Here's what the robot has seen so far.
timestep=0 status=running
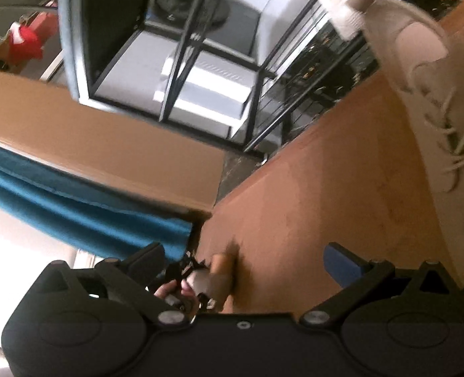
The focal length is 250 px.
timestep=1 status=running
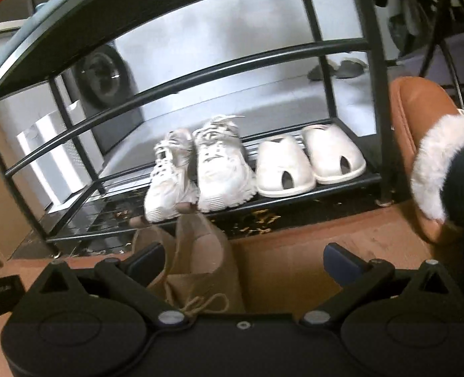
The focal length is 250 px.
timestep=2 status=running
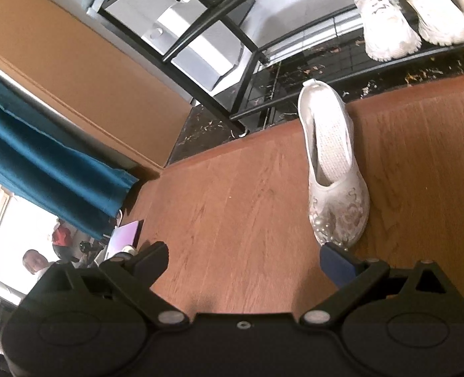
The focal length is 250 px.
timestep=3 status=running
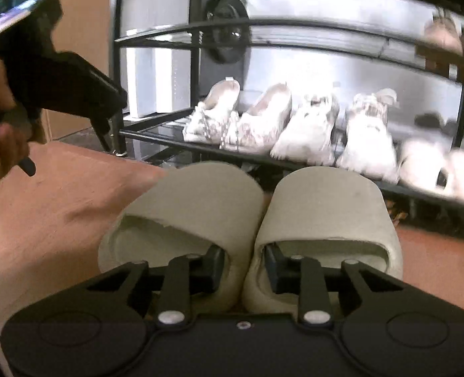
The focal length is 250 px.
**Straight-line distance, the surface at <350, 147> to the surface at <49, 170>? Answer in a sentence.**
From the surface at <350, 147> to the surface at <49, 170> it is 61.4 cm.

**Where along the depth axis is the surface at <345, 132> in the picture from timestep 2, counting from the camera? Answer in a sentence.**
Seen from the camera, the surface at <345, 132> in the picture from timestep 2 lies at a depth of 30.2 cm.

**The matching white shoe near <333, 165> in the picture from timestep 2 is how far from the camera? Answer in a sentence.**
The matching white shoe near <333, 165> in the picture from timestep 2 has a depth from the camera of 31.8 cm.

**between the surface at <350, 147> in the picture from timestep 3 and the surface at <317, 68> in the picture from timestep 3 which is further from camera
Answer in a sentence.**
Of the surface at <350, 147> in the picture from timestep 3 and the surface at <317, 68> in the picture from timestep 3, the one farther from the camera is the surface at <317, 68> in the picture from timestep 3.

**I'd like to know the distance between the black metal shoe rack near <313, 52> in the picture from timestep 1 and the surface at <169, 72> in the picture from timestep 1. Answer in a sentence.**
Taking depth into account, the black metal shoe rack near <313, 52> in the picture from timestep 1 and the surface at <169, 72> in the picture from timestep 1 are 158.1 cm apart.

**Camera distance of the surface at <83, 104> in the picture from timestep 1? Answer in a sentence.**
Measured from the camera, the surface at <83, 104> in the picture from timestep 1 is 114.9 cm away.

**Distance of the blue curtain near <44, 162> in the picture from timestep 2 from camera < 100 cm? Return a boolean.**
true

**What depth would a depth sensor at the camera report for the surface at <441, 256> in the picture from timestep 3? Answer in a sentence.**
The range from the camera to the surface at <441, 256> in the picture from timestep 3 is 22.9 cm.

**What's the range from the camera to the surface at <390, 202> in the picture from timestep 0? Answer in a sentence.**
The distance from the camera to the surface at <390, 202> in the picture from timestep 0 is 21.8 cm.

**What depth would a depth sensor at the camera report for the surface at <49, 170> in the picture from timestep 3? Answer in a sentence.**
The distance from the camera to the surface at <49, 170> in the picture from timestep 3 is 45.9 cm.

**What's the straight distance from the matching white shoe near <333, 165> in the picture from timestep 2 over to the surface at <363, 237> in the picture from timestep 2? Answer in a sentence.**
The Euclidean distance from the matching white shoe near <333, 165> in the picture from timestep 2 to the surface at <363, 237> in the picture from timestep 2 measures 10.5 cm.

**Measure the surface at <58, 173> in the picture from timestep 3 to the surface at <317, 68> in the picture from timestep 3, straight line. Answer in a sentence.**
A straight line from the surface at <58, 173> in the picture from timestep 3 to the surface at <317, 68> in the picture from timestep 3 would be 159.9 cm long.

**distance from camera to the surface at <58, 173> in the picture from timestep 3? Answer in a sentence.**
The camera sees the surface at <58, 173> in the picture from timestep 3 at a depth of 44.9 cm.

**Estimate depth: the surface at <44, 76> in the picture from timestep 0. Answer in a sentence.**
The camera sees the surface at <44, 76> in the picture from timestep 0 at a depth of 78.2 cm.

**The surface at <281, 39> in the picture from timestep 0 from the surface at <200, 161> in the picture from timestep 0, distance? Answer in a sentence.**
The surface at <200, 161> in the picture from timestep 0 lies at a distance from the surface at <281, 39> in the picture from timestep 0 of about 53.2 cm.

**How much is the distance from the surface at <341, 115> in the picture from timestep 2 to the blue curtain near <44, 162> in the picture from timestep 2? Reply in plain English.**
Straight-line distance, the surface at <341, 115> in the picture from timestep 2 to the blue curtain near <44, 162> in the picture from timestep 2: 87.6 cm.

